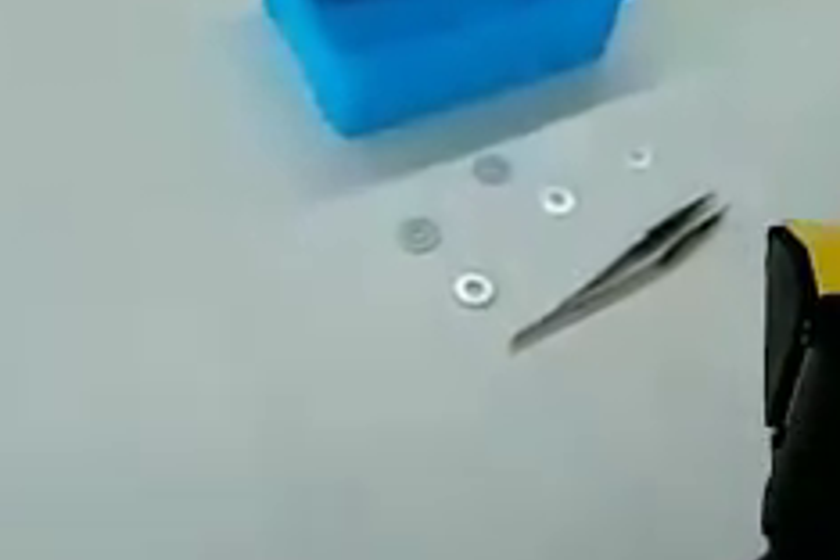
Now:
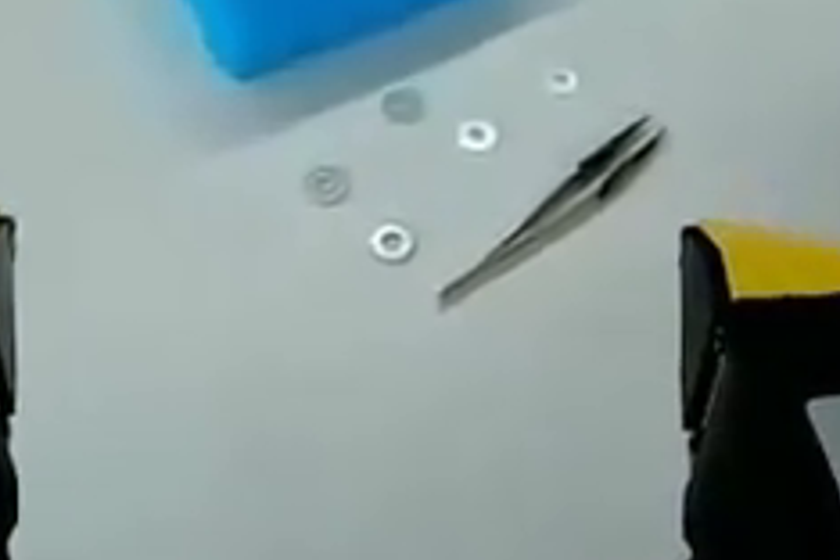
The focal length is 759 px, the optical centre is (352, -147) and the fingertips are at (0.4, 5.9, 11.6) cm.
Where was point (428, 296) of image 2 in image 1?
[503, 339]
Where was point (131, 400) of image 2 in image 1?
[218, 421]
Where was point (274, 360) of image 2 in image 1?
[358, 389]
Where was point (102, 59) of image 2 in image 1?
[214, 110]
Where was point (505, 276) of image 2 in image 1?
[574, 327]
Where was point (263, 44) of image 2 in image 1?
[371, 107]
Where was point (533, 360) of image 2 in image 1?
[593, 403]
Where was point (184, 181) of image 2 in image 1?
[283, 227]
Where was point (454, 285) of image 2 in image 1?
[527, 330]
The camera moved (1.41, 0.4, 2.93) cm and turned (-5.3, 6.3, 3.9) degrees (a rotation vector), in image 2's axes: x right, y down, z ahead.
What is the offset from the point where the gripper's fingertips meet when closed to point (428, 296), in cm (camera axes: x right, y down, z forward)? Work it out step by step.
Match in image 1: (503, 339)
Lens distortion: too large to triangulate
Depth by eye ≈ 22.4 cm
Right of the camera ≈ 2.6 cm
Down from the camera ≈ 14.9 cm
From the fingertips = (right, down, depth) - fingertips = (2.6, 14.9, 22.4) - (0.4, 5.9, 11.6) = (2.2, 9.0, 10.8) cm
Is that point where the fingertips would close? no
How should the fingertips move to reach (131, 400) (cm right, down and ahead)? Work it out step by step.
Match in image 1: (218, 421)
Lens distortion: too large to triangulate
Depth by eye ≈ 18.3 cm
Right of the camera ≈ -6.9 cm
Down from the camera ≈ 16.9 cm
From the fingertips = (right, down, depth) - fingertips = (-6.9, 16.9, 18.3) - (0.4, 5.9, 11.6) = (-7.3, 11.0, 6.7) cm
Is that point where the fingertips would close? no
